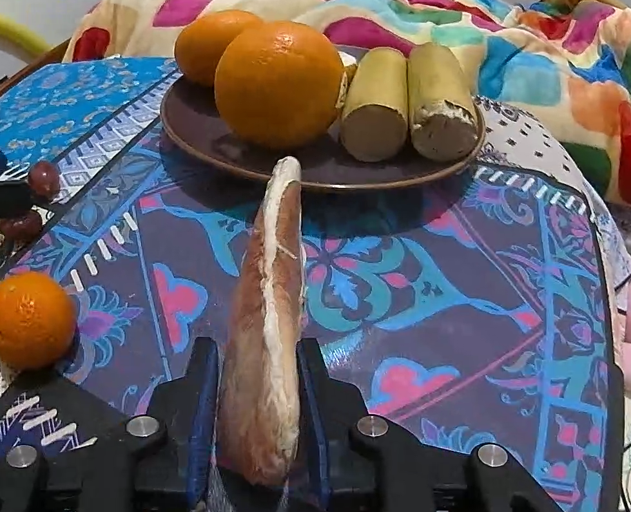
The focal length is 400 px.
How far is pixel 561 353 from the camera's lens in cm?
13.9

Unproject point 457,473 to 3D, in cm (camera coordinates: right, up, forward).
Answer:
(3.2, -4.5, 7.1)

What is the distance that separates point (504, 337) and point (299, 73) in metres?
0.14

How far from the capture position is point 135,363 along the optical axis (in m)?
0.13

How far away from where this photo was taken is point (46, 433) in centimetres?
10.2

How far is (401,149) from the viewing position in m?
0.20

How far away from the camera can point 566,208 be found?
19.6 cm

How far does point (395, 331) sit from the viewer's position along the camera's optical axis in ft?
0.48

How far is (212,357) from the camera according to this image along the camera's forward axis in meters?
0.10

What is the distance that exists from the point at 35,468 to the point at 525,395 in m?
0.15

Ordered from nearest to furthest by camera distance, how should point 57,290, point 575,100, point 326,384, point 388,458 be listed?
1. point 388,458
2. point 326,384
3. point 57,290
4. point 575,100

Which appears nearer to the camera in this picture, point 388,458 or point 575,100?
point 388,458

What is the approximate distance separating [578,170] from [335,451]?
0.867 ft

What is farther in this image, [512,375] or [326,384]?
[512,375]

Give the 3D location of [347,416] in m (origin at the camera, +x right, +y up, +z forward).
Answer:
(0.008, -0.036, 0.086)

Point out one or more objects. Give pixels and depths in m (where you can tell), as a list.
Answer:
- pink pomelo wedge [270,324]: 0.103 m
- dark brown plate [328,180]
- small orange [29,319]: 0.108 m

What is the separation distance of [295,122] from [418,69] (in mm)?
87

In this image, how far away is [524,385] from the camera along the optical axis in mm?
131
